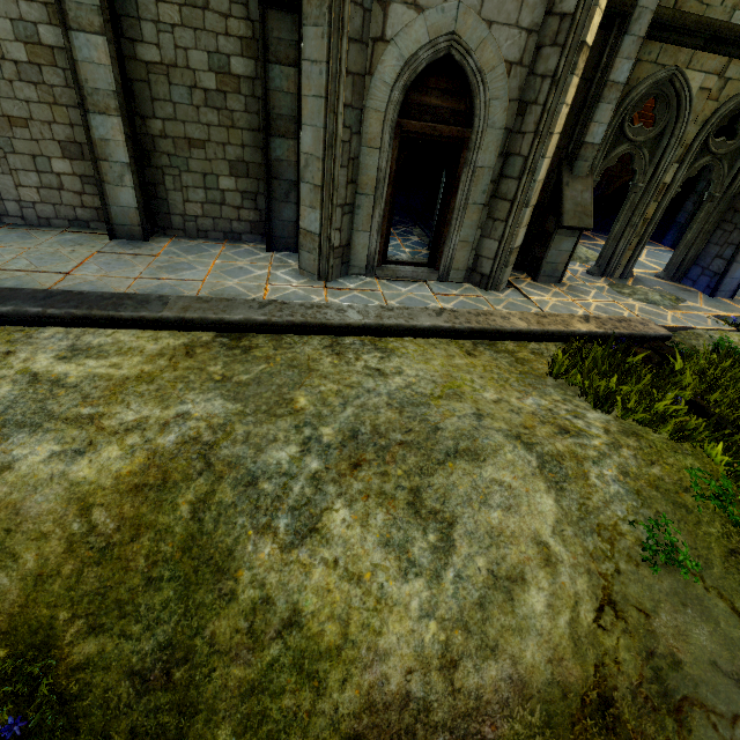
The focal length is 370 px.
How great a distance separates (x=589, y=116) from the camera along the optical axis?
7.38 m

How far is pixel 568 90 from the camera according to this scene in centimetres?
614

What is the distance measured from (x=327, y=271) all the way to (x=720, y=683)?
7092mm

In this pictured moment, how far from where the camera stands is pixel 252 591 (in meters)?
3.25

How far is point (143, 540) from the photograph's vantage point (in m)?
3.35

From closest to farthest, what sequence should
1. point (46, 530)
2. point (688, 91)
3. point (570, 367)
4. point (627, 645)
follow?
1. point (627, 645)
2. point (46, 530)
3. point (570, 367)
4. point (688, 91)

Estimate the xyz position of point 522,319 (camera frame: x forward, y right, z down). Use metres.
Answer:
(6.78, 2.79, -0.92)

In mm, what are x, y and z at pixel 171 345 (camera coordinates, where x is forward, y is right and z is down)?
(5281, -2830, -355)

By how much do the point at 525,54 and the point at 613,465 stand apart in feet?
21.5

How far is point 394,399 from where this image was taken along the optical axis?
459 centimetres

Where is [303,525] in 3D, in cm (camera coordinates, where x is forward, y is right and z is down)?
(350, -63, 147)

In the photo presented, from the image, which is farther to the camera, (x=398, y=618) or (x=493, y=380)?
(x=493, y=380)

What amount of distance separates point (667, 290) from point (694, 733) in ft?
32.5

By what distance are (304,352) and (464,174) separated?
4.64 meters

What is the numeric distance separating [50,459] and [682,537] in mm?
6014

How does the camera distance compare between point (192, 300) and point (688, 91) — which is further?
point (688, 91)

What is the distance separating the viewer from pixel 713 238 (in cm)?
946

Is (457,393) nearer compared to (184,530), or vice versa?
(184,530)

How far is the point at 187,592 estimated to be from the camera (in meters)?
3.24

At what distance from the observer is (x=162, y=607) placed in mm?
3178

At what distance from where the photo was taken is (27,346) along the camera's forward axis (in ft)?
16.0

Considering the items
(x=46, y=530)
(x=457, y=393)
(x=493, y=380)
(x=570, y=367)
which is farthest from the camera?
(x=570, y=367)

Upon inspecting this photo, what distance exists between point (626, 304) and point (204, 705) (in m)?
9.77
